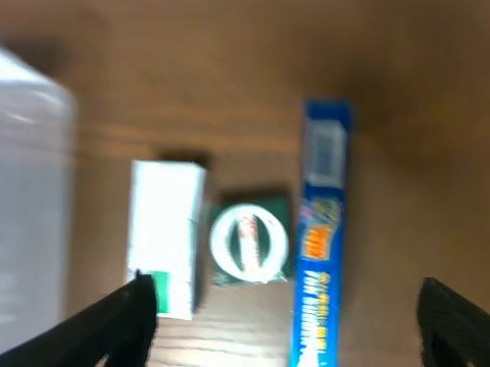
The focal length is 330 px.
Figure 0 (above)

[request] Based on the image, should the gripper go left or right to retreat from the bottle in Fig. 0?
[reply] right
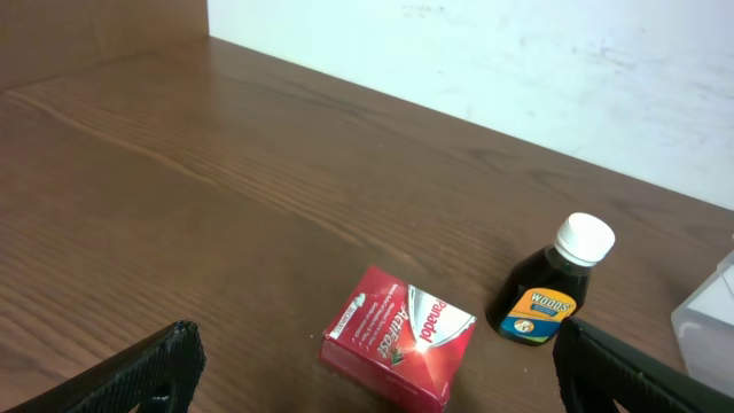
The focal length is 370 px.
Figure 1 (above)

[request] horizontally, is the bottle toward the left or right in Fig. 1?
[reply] right
